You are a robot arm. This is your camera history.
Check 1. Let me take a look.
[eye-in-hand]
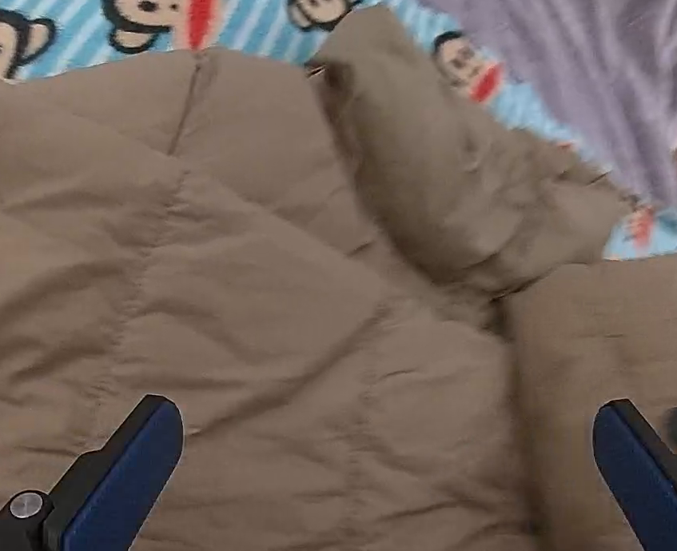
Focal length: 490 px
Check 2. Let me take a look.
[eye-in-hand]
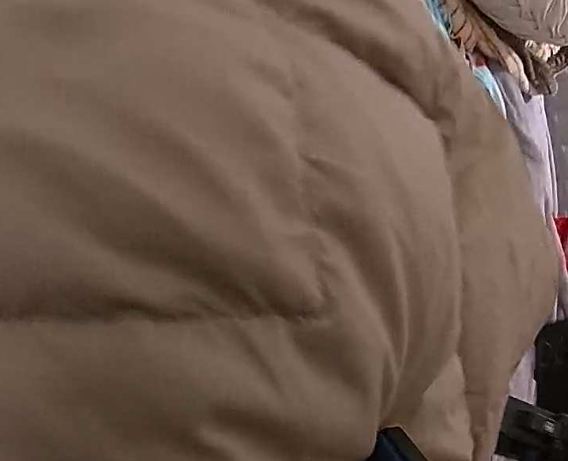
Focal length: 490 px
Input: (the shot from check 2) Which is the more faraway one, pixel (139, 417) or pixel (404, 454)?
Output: Pixel (404, 454)
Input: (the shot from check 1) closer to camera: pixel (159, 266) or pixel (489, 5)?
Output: Pixel (159, 266)
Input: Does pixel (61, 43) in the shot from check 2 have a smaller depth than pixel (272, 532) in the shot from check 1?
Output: Yes
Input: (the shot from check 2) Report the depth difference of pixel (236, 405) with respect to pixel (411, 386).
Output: -1.5 inches
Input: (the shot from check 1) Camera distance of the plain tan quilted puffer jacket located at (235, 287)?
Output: 6.8 inches
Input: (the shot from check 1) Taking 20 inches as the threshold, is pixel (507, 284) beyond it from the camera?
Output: No
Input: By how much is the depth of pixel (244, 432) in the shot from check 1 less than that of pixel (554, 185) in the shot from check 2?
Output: 28.2 inches
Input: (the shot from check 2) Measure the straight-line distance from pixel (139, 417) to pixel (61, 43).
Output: 2.6 inches
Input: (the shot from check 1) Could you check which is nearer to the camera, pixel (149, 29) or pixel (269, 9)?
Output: Pixel (149, 29)
